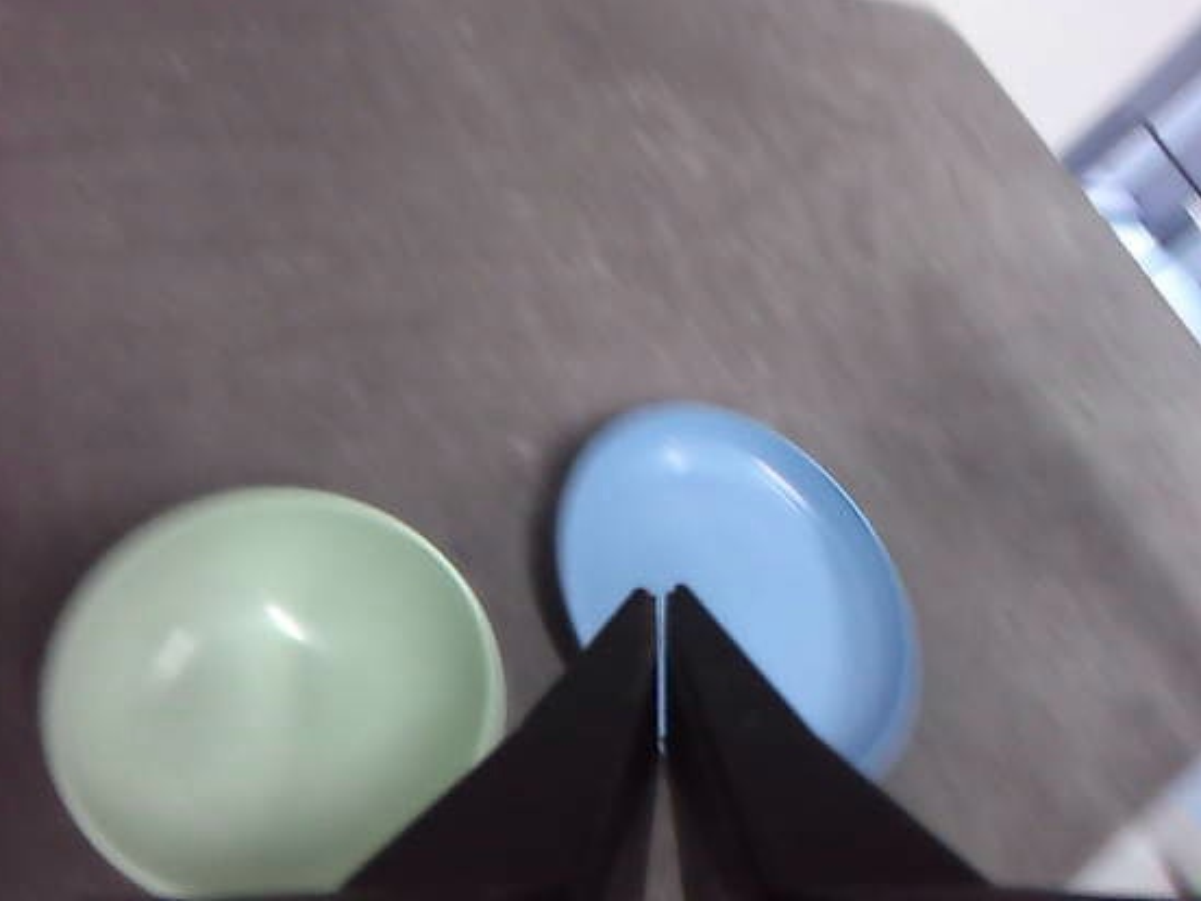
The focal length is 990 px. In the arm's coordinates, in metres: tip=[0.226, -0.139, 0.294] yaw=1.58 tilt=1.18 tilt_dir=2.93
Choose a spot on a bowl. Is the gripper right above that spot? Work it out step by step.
Bowl: at (268, 688)
Where the gripper would land: below the picture
Offset right in the picture ≈ -0.023 m
Offset up in the picture ≈ 0.106 m
Picture right, in the arm's axes = (cos(yaw), sin(yaw)) = (cos(1.58), sin(1.58)) = (-0.009, 1.000)
Picture up, in the arm's axes = (-sin(yaw), cos(yaw)) = (-1.000, -0.009)
Move = offset right × picture right + offset up × picture up = -0.023 × (-0.009, 1.000) + 0.106 × (-1.000, -0.009) = (-0.106, -0.024) m
Target = tip + move = (0.226, -0.139) + (-0.106, -0.024) = (0.120, -0.163) m
Distance to move = √((-0.106)² + (-0.024)²) = 0.109 m
Lined up (within 0.02 m)? 0.109 ≥ 0.02, so no
